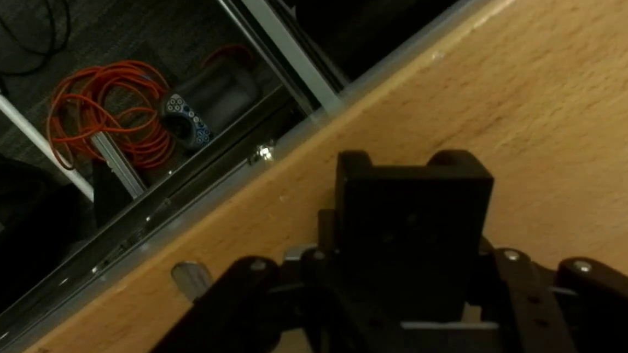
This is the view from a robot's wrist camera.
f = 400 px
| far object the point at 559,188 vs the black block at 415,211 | the point at 559,188 |
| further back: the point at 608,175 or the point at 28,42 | the point at 28,42 |
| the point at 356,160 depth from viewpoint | 0.135 meters |
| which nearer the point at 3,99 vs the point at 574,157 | the point at 574,157 |
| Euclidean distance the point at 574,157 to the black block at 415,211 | 0.087 meters |
